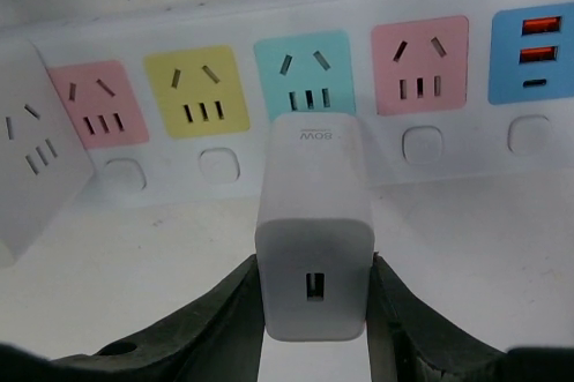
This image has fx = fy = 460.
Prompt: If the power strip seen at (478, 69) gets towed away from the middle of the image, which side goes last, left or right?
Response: Left

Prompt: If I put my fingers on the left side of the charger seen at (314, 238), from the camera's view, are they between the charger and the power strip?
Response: No

